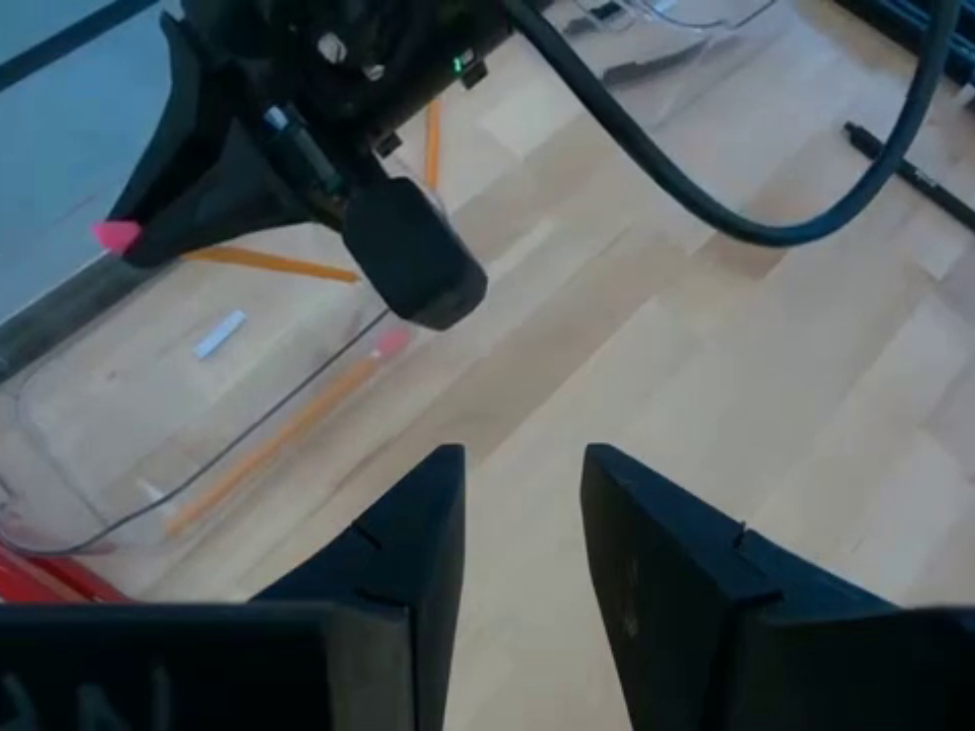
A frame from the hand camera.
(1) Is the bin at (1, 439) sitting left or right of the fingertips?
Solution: left
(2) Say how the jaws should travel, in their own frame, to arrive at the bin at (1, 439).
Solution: 28.7 cm to the left, 11.5 cm down, 25.4 cm forward
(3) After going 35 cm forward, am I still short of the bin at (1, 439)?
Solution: No
